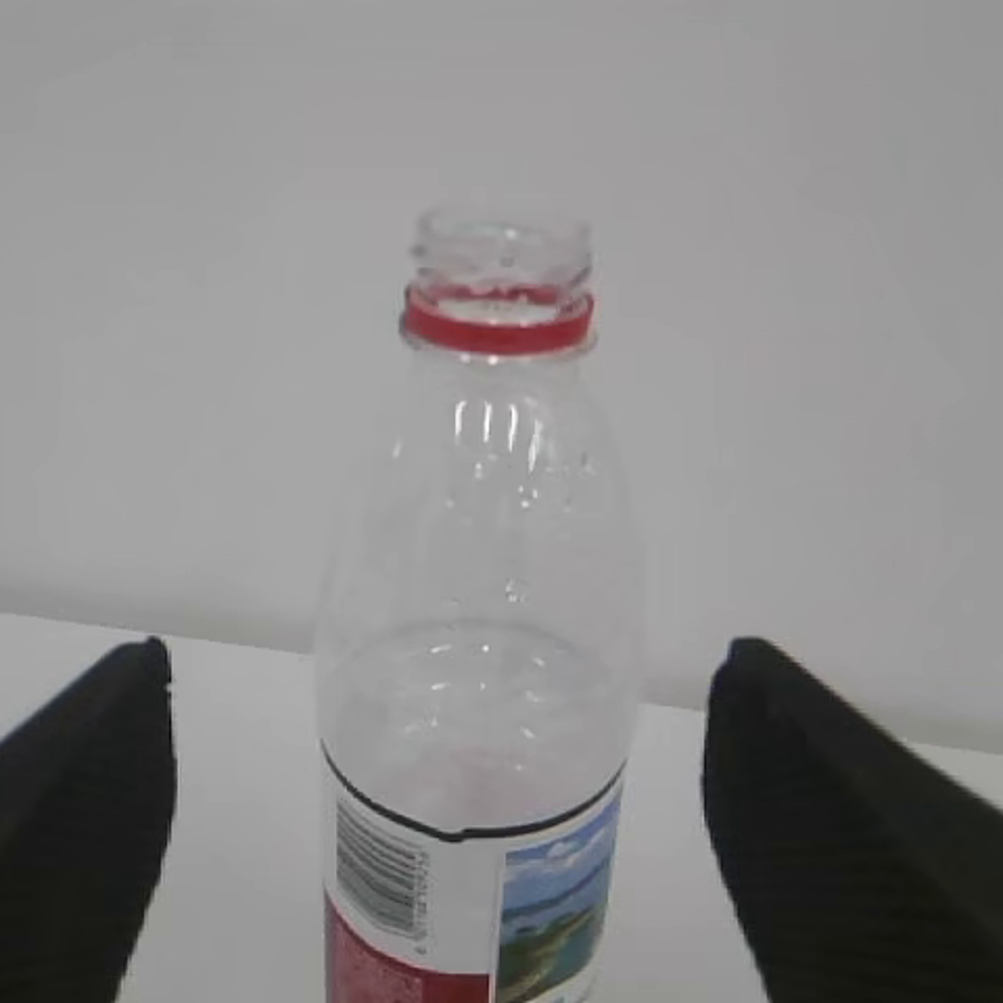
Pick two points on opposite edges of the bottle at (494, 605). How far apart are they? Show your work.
Physical span ≈ 13.5 cm
Edges: (320, 605), (640, 605)
Span in pixels = 640 − 320 = 320 px
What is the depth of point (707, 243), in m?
0.34
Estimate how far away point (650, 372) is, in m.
0.37
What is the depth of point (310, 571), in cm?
43.5
